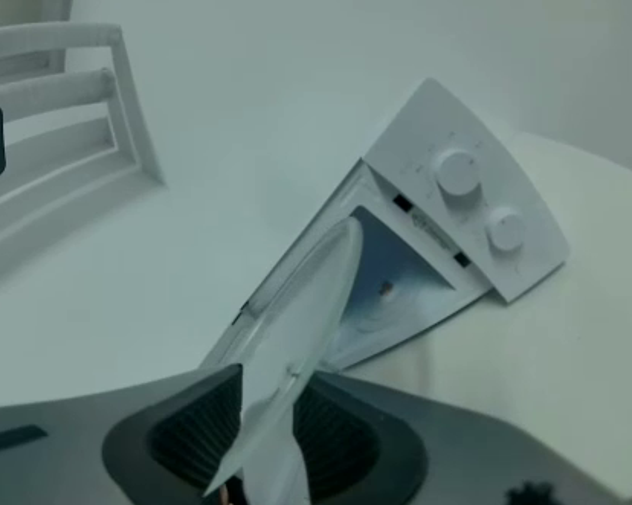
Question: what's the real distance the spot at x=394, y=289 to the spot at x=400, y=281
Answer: 1.9 centimetres

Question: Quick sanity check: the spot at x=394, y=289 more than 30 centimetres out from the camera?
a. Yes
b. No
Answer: a. Yes

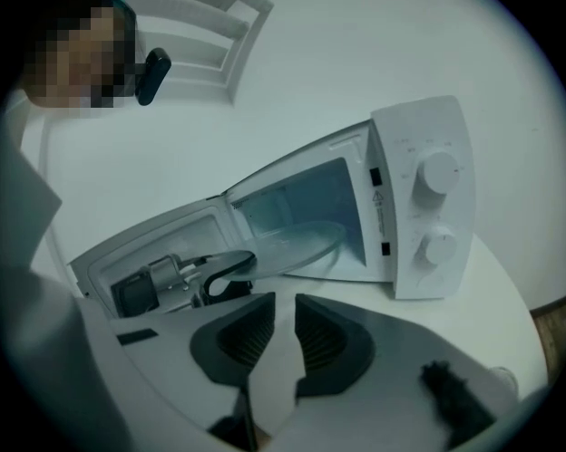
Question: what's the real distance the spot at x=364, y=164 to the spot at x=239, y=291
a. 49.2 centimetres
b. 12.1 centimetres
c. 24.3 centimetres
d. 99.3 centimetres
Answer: c. 24.3 centimetres

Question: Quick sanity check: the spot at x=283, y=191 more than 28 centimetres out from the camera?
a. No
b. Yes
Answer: b. Yes

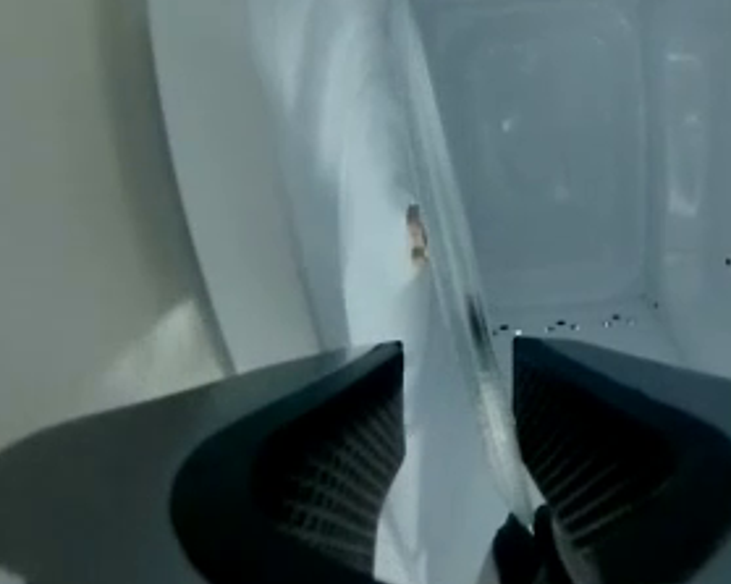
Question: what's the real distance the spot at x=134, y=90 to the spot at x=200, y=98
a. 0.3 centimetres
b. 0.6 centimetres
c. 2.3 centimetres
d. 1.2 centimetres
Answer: c. 2.3 centimetres

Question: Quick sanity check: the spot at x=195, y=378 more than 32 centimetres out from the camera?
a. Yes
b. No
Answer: b. No

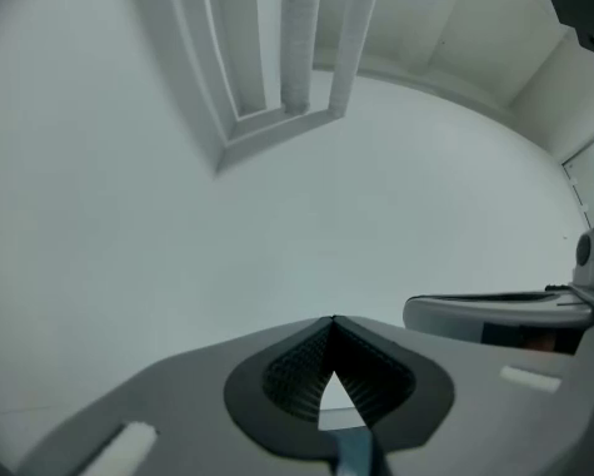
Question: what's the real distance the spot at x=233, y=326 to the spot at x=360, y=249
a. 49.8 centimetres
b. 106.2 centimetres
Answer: a. 49.8 centimetres

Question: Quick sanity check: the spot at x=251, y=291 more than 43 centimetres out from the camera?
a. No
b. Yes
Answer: b. Yes

